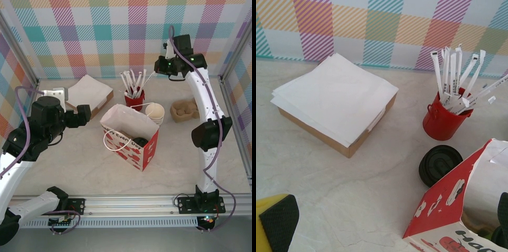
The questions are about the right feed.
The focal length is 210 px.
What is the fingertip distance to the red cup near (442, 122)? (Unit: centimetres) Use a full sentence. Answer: The straight-line distance between the gripper tips and the red cup near (442, 122) is 41.1 centimetres.
